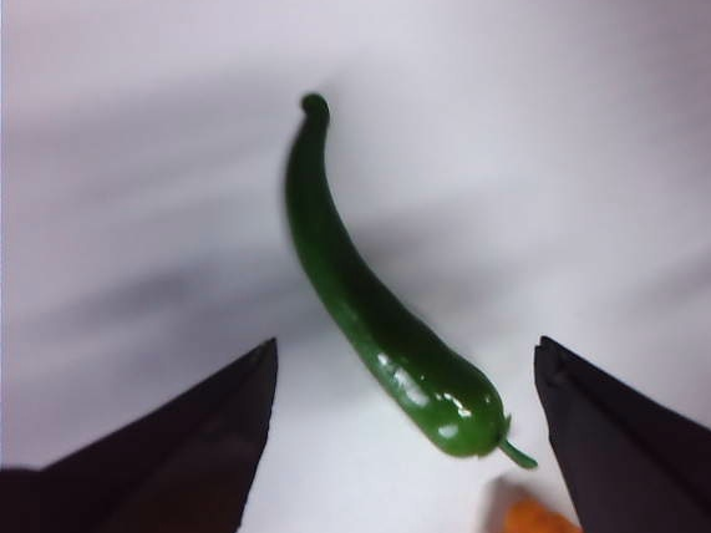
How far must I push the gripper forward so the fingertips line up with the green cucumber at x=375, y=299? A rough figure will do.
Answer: Approximately 79 mm.
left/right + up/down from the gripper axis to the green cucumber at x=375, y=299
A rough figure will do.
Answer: The gripper should go 12 mm left and 24 mm down.
